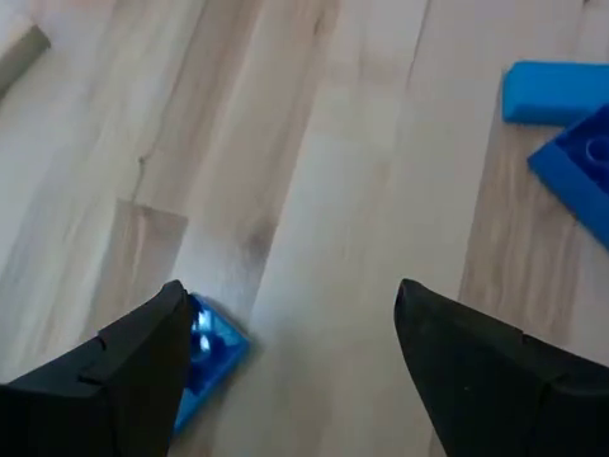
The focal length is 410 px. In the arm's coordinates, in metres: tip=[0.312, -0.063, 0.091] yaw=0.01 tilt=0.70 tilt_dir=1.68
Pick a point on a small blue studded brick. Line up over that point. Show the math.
Small blue studded brick: pixel (207, 349)
Where the gripper would land: (293, 336)
Offset right in the picture: about -0.036 m
Offset up in the picture: about -0.007 m
Picture right, in the arm's axes = (cos(yaw), sin(yaw)) = (cos(0.01), sin(0.01)) = (1.000, 0.010)
Picture up, in the arm's axes = (-sin(yaw), cos(yaw)) = (-0.010, 1.000)
Move = offset right * picture right + offset up * picture up = -0.036 * (1.000, 0.010) + (-0.007) * (-0.010, 1.000) = (-0.036, -0.007) m
Target = tip + move = (0.312, -0.063) + (-0.036, -0.007) = (0.276, -0.070) m
Length of the move = sqrt((-0.036)^2 + (-0.007)^2) = 0.037 m
Lined up before moving (within 0.02 m)? 0.037 >= 0.02, so no
